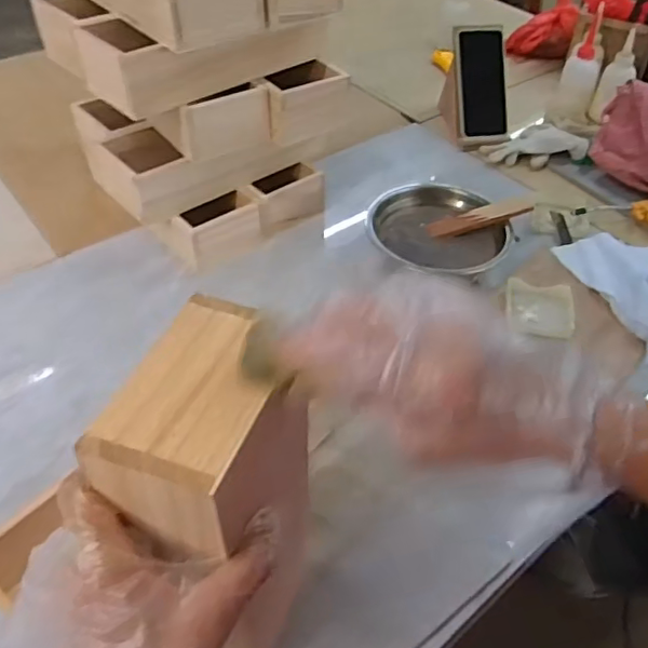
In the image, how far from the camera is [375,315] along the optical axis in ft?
0.834

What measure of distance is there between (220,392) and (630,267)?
62.8 cm

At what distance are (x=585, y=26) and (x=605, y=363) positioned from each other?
2.380 feet

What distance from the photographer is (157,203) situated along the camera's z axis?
70.7 cm

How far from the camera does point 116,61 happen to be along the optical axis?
1.942 ft

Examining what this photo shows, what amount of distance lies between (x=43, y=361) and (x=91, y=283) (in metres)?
0.108

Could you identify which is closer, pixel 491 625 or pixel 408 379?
pixel 408 379

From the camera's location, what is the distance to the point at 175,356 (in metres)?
0.297

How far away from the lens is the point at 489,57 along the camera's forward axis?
0.951m

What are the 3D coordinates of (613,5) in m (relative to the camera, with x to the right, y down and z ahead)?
(0.529, -0.581, 1.045)

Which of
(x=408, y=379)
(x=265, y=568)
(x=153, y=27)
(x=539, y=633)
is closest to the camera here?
(x=408, y=379)

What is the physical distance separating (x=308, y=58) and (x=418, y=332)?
1.921ft

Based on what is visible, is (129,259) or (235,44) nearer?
(235,44)

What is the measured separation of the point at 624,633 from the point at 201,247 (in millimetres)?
898

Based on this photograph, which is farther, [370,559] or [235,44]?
[235,44]

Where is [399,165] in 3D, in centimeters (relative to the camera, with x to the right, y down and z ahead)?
(12.0, -25.2, 95.6)

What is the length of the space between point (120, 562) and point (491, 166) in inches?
31.68

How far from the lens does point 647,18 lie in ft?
3.448

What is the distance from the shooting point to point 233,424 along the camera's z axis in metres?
0.273

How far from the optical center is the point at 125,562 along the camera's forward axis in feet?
0.937

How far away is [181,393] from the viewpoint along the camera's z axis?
28.6cm

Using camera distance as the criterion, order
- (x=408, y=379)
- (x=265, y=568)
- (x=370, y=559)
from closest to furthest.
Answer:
(x=408, y=379) < (x=265, y=568) < (x=370, y=559)

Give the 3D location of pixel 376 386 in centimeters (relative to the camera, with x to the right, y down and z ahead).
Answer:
(2.1, 2.4, 24.7)
